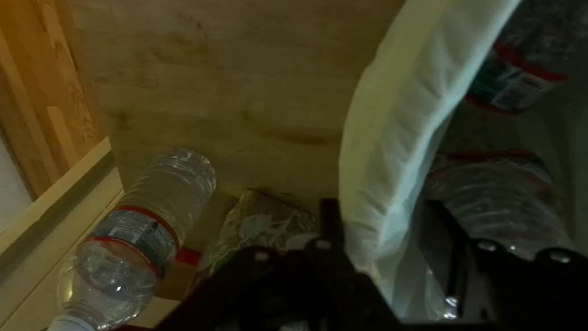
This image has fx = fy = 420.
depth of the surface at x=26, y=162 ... 1.745 meters
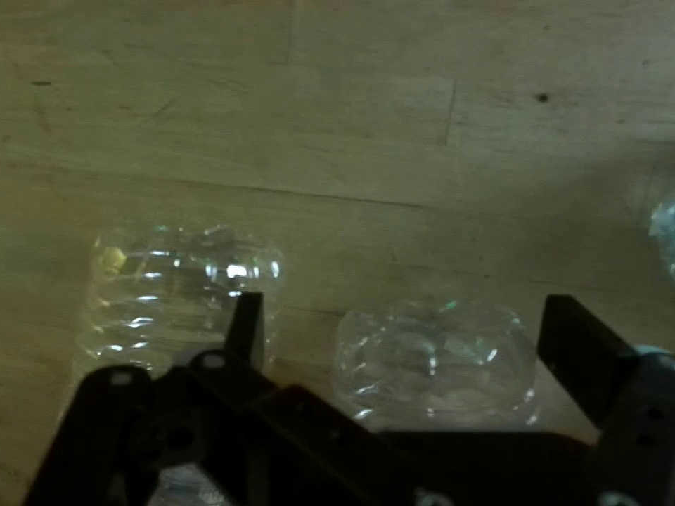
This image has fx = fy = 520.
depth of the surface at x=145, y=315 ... 0.214 meters
